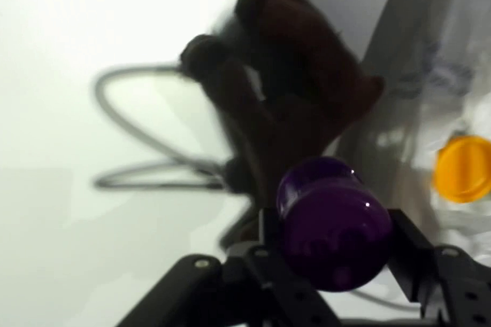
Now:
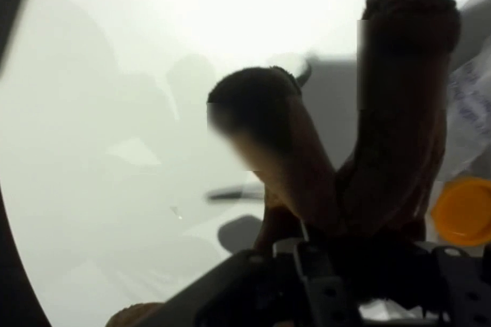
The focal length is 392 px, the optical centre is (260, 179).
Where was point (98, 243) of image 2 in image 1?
[110, 324]
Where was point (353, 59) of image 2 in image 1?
hidden
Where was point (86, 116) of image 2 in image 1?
[57, 202]
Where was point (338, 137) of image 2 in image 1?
hidden
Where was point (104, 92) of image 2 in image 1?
[69, 171]
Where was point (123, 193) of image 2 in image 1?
[121, 264]
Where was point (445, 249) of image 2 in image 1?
on the gripper
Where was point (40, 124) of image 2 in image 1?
[9, 227]
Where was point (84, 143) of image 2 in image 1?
[64, 229]
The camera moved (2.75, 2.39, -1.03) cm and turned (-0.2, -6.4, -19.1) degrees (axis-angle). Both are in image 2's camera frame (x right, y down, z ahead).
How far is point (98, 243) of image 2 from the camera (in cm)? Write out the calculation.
In image 1: (110, 324)
Lens distortion: small
Without the rotation = (110, 324) rotated by (0.2, 6.4, 19.1) degrees = (121, 269)
Disparity in y = 269 - 243 = 26 px
Pixels from centre = 269 - 179 = 90 px
Depth = (focal length * move down - pixels from centre * move ahead) / disparity = (392 * 2.39 - 90 * (-1.03)) / 26 = (936.88 - (-92.7)) / 26 = 1029.58 / 26 = 39.6 cm
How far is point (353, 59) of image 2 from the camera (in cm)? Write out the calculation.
In image 1: hidden, so can't triangulate
Estimated depth ≈ 30.5 cm
